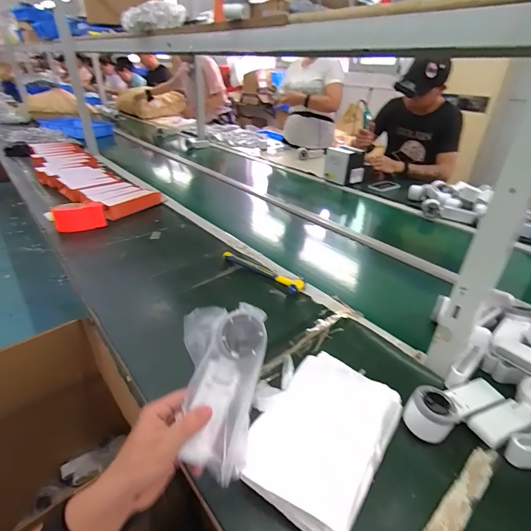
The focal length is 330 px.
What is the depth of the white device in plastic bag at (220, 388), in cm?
36.3
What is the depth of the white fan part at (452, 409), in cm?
49.3
